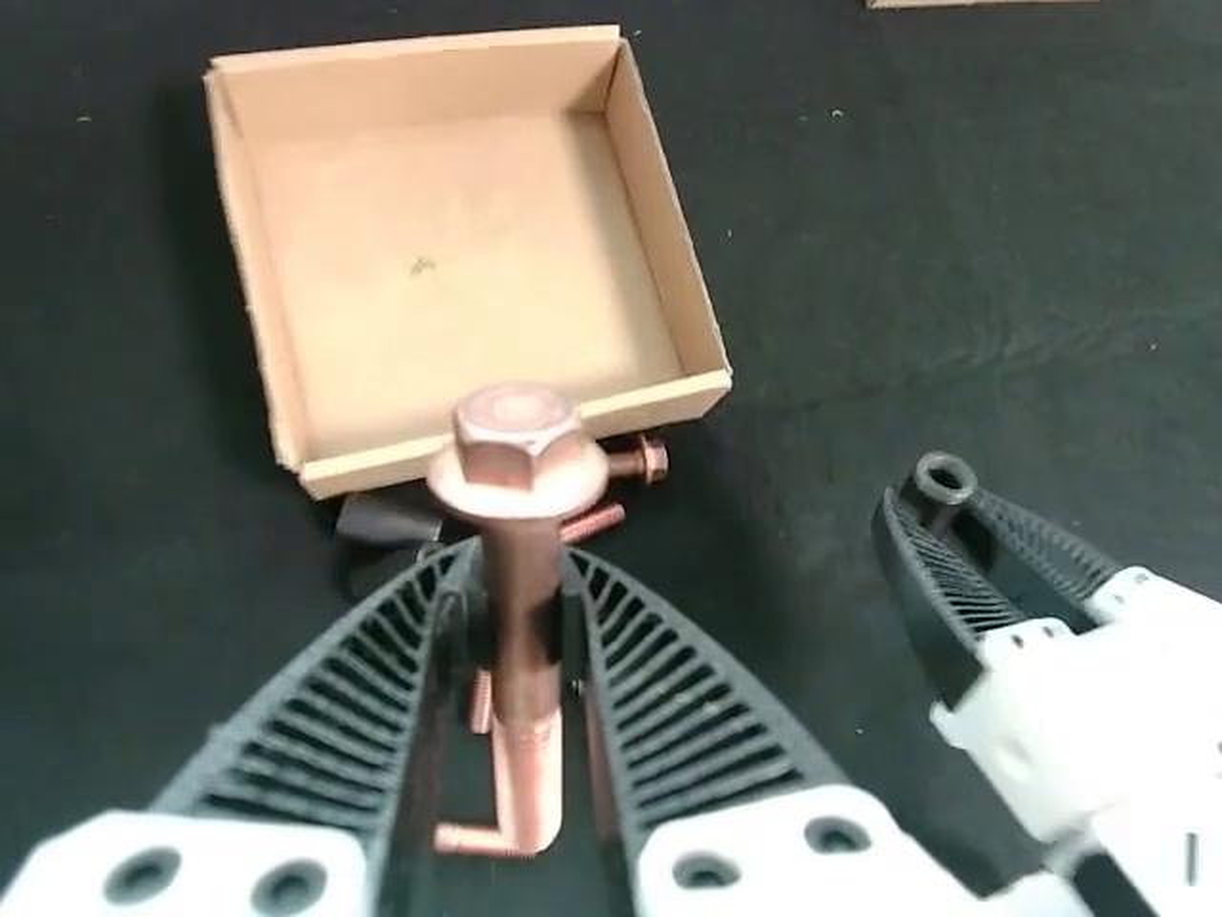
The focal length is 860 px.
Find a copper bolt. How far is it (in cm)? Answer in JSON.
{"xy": [646, 463], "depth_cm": 33.7}
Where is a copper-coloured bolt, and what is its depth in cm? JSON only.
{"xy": [524, 467], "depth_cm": 10.8}
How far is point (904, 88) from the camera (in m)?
0.436
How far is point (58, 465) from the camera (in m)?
0.318
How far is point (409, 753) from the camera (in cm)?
9.2
